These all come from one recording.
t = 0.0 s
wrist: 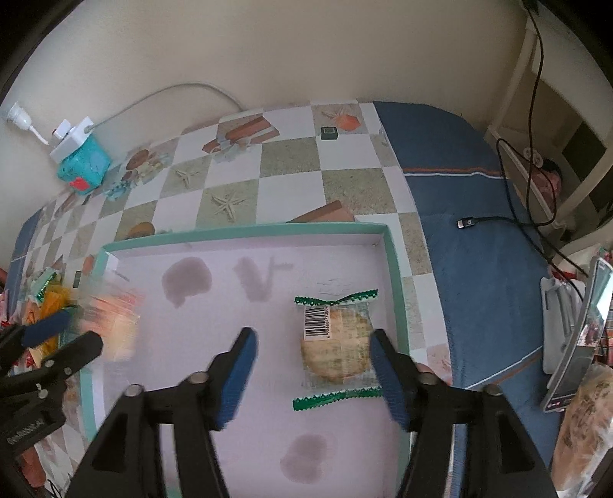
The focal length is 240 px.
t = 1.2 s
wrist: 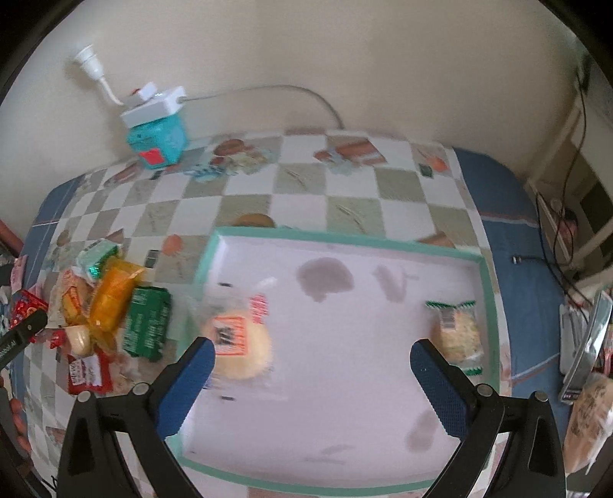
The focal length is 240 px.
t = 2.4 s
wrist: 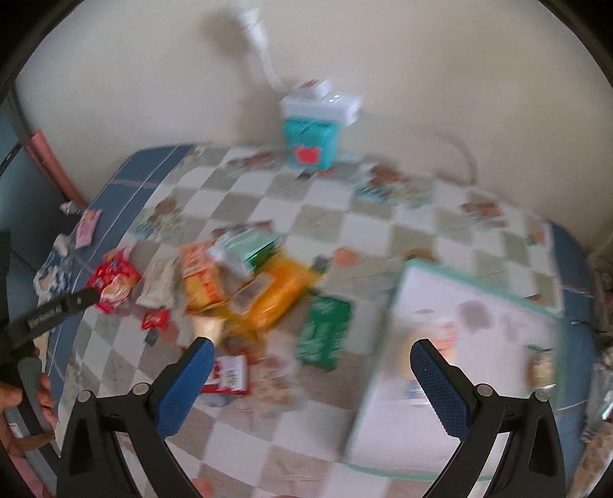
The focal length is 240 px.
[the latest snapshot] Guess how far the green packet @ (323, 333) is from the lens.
About 22.4 cm

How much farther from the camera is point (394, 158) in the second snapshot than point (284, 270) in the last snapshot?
6.6 cm

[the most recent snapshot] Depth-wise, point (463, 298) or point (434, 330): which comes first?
Point (434, 330)

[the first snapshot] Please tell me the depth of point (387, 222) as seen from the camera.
About 20.5 cm

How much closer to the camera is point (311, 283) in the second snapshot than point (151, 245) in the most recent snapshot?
9.2 cm

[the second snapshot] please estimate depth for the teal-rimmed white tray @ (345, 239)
About 22.4 cm

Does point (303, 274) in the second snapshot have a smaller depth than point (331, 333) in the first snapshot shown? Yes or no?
No

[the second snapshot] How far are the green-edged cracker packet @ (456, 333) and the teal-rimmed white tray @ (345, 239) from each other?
About 14.1 cm

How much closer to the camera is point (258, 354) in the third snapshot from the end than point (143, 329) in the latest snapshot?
7.4 cm

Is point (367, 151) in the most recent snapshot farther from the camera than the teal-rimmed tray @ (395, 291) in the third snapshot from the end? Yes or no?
Yes

